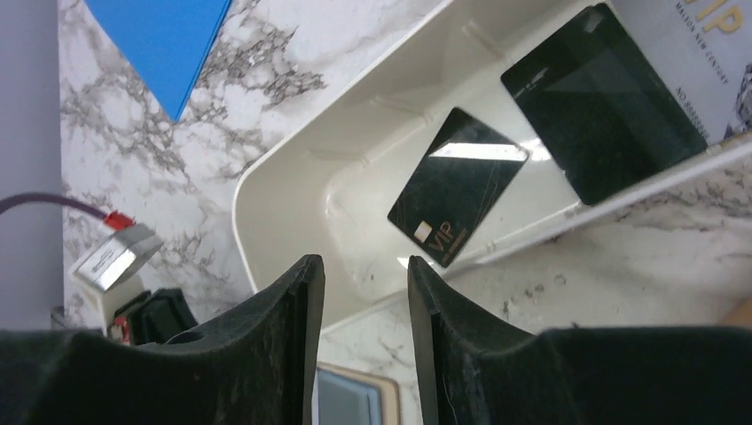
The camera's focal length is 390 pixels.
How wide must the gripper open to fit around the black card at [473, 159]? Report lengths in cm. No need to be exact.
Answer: 5
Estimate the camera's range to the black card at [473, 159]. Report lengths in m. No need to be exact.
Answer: 0.23
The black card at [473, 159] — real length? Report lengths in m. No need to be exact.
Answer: 0.08
